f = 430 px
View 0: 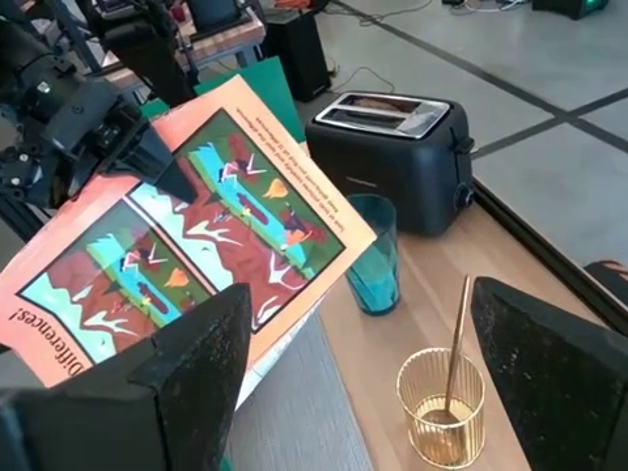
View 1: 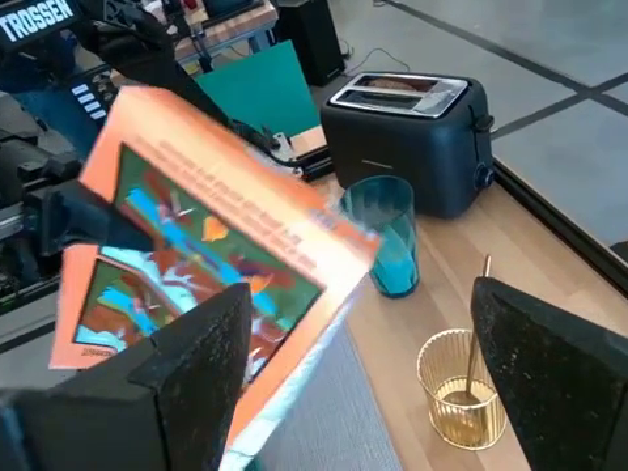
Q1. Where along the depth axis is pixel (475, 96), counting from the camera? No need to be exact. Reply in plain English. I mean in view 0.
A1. Pixel (475, 96) lies at roughly 2623 mm from the camera.

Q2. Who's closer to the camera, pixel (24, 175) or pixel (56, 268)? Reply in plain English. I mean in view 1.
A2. Between pixel (24, 175) and pixel (56, 268), the one more in the foreground is pixel (24, 175).

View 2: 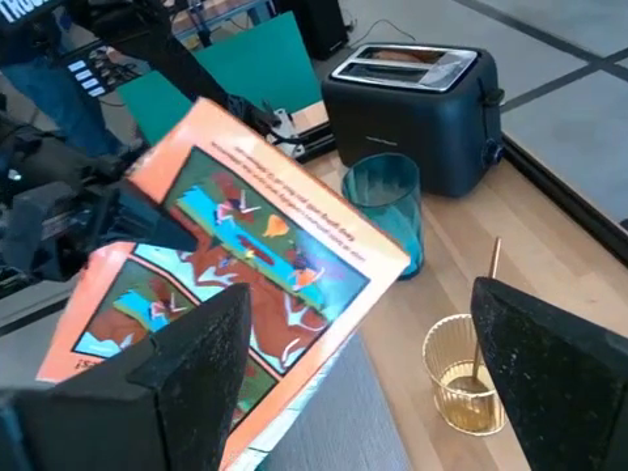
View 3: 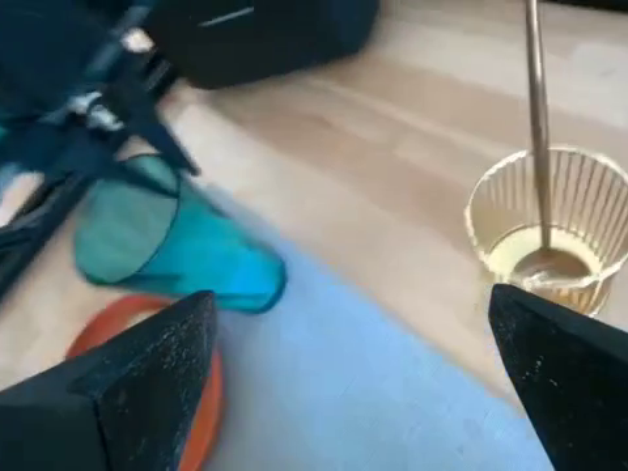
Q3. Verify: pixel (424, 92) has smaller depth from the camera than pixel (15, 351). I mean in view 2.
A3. Yes.

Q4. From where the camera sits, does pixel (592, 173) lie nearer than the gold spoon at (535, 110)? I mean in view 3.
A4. No.

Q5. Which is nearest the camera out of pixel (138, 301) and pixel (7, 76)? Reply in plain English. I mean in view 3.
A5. Of pixel (138, 301) and pixel (7, 76), the camera is closer to pixel (7, 76).

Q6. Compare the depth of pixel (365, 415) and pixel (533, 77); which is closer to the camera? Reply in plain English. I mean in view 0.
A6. When pixel (365, 415) and pixel (533, 77) are compared by distance to the camera, the closer is pixel (365, 415).

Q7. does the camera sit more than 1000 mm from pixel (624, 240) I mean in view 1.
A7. Yes.

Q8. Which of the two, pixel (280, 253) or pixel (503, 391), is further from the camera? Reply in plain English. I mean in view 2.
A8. Seen from the camera, of pixel (280, 253) and pixel (503, 391) the further one is pixel (280, 253).

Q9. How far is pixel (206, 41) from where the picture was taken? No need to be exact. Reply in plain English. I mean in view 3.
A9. Pixel (206, 41) has a depth from the camera of 454 mm.

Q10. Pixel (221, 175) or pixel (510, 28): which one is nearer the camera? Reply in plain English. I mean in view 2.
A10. Checking pixel (221, 175) against pixel (510, 28), the one with less depth is pixel (221, 175).

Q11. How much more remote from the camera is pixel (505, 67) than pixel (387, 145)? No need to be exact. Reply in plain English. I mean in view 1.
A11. Taking pixel (387, 145) as the reference, pixel (505, 67) is farther away by 1940 mm.

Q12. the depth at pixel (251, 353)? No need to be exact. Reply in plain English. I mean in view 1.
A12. The camera sees pixel (251, 353) at a depth of 315 mm.

